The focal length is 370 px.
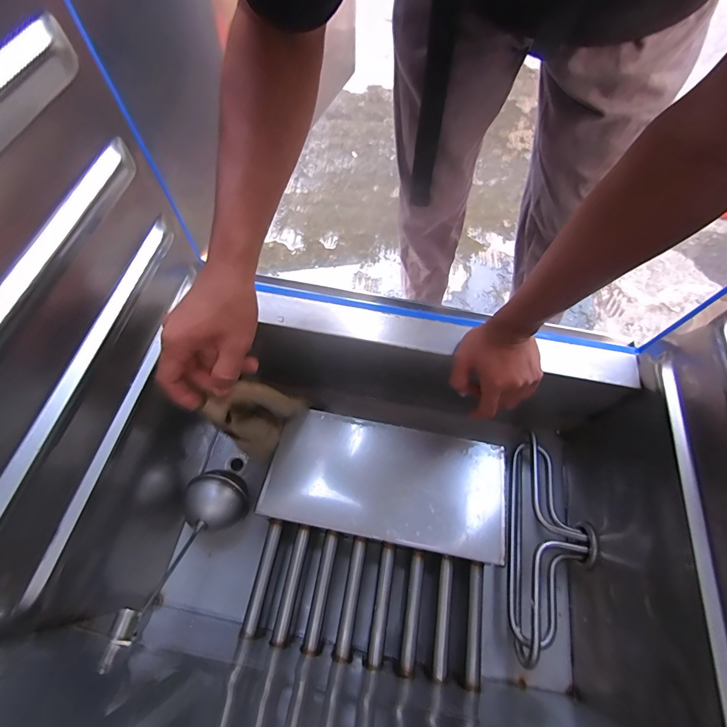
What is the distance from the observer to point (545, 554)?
53.7 cm

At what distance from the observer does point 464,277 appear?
1.188 m

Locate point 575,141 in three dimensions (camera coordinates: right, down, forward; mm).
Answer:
(298, -313, 528)

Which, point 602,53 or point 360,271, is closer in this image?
point 602,53

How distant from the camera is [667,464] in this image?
47.0cm

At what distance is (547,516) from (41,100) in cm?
71.4

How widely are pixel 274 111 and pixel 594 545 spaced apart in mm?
653

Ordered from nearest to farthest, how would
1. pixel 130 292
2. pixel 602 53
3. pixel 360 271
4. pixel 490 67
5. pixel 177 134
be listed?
pixel 130 292
pixel 602 53
pixel 490 67
pixel 177 134
pixel 360 271

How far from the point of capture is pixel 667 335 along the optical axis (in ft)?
1.492

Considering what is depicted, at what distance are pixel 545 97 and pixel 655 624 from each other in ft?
2.387

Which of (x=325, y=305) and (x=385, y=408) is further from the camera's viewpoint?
(x=385, y=408)

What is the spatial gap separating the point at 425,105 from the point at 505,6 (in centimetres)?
12.9

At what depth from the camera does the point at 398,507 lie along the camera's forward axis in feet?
1.728

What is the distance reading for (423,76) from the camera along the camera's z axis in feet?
1.580

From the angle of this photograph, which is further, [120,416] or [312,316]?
[312,316]

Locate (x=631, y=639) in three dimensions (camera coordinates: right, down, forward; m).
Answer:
(0.355, 0.366, 0.496)

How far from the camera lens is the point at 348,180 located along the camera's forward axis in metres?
1.371

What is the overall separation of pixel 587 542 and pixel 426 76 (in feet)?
2.183

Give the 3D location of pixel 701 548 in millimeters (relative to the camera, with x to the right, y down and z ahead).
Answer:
(323, 177, 358)

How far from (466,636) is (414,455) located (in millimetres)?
235

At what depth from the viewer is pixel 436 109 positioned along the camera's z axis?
20.05 inches

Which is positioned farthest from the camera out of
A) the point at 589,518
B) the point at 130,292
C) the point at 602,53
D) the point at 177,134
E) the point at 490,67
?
the point at 177,134

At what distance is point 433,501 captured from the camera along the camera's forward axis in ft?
1.752
